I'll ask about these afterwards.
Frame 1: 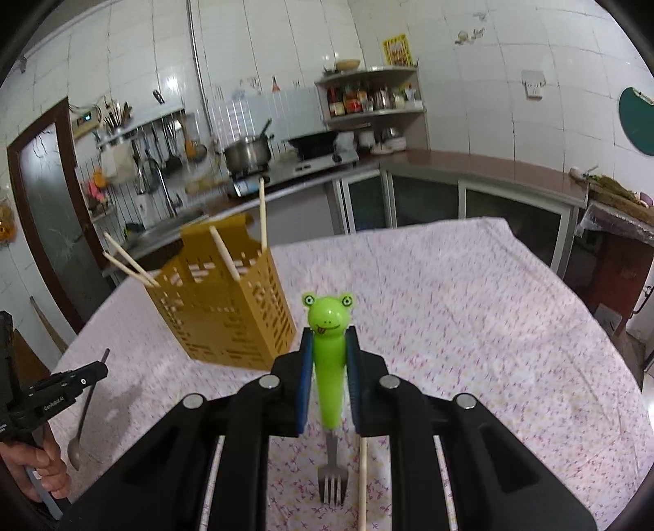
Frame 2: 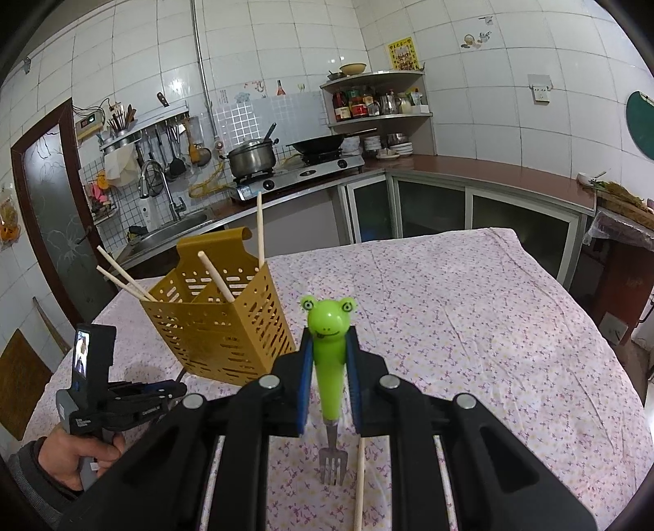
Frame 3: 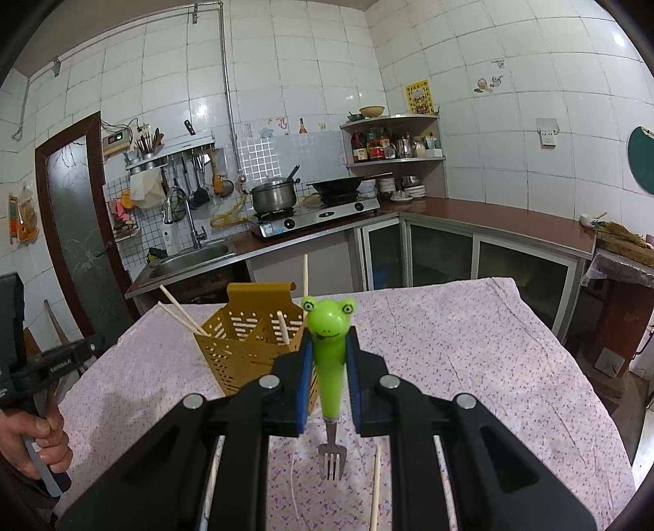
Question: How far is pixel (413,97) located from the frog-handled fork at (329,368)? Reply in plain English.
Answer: The vector from pixel (413,97) to the frog-handled fork at (329,368) has a length of 2121 millimetres.

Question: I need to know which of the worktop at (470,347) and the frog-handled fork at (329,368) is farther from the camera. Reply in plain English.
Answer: Between the frog-handled fork at (329,368) and the worktop at (470,347), the one that lies farther from the camera is the worktop.

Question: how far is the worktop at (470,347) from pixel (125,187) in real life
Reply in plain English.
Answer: In the real scene, pixel (125,187) and the worktop at (470,347) are separated by 1799 millimetres, point to point.

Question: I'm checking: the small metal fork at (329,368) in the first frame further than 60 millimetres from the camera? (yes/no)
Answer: yes

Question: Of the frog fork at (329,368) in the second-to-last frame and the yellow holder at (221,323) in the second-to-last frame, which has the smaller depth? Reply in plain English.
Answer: The nearer to the camera, of the frog fork at (329,368) in the second-to-last frame and the yellow holder at (221,323) in the second-to-last frame, is the frog fork.

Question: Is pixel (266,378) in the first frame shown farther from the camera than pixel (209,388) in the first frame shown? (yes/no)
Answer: no

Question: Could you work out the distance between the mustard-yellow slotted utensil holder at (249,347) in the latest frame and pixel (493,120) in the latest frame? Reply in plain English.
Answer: The mustard-yellow slotted utensil holder at (249,347) in the latest frame and pixel (493,120) in the latest frame sit about 1724 millimetres from each other.

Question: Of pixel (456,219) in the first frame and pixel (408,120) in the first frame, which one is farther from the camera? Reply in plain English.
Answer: When pixel (408,120) in the first frame and pixel (456,219) in the first frame are compared by camera distance, the farther is pixel (408,120) in the first frame.

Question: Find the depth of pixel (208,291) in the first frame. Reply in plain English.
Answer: The distance between the lens and pixel (208,291) in the first frame is 223 millimetres.

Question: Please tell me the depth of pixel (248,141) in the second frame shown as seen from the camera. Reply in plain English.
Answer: The picture puts pixel (248,141) in the second frame shown at a depth of 1094 millimetres.

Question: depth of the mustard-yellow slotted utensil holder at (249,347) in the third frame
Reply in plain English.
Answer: The mustard-yellow slotted utensil holder at (249,347) in the third frame sits 278 millimetres from the camera.

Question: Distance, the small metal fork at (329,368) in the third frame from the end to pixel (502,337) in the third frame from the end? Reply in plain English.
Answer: Between the small metal fork at (329,368) in the third frame from the end and pixel (502,337) in the third frame from the end, the distance is 247 millimetres.

